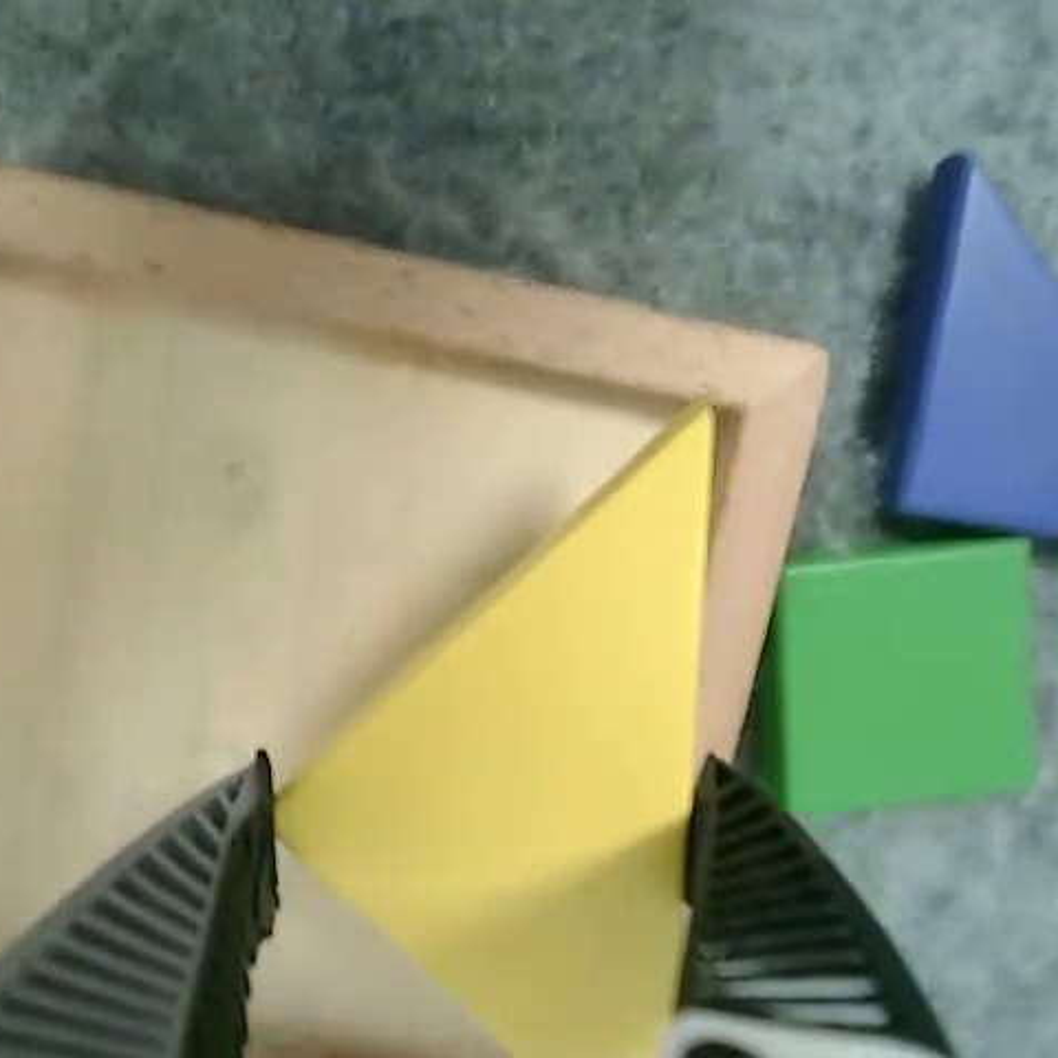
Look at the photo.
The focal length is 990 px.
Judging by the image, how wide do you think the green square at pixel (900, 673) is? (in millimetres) roughly 38 mm
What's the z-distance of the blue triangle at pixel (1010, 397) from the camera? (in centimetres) roughly 13.2 cm
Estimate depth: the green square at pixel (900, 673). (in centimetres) roughly 14.1 cm
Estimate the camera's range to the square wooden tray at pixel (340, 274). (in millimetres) roughly 125 mm
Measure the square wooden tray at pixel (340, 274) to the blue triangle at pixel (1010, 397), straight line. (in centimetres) roughly 8.9 cm
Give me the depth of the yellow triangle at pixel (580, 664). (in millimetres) roughly 103 mm
